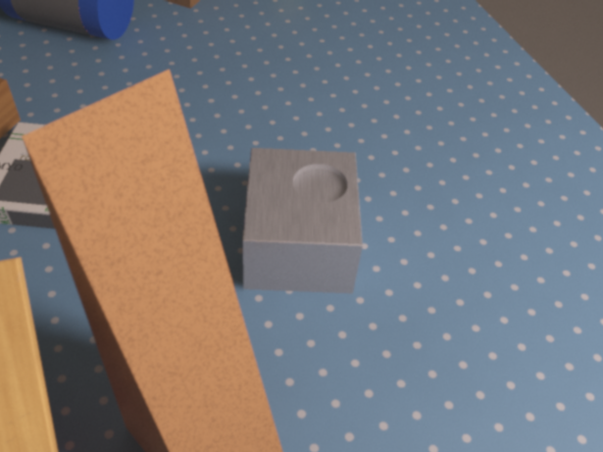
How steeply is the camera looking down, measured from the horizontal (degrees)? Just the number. 48
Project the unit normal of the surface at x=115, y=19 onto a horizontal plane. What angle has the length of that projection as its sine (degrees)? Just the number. 90
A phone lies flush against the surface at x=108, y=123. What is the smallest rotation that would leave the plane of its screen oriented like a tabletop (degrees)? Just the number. 72
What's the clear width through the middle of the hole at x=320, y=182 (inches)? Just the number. 1.1
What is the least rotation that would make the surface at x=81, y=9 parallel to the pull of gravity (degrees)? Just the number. 11
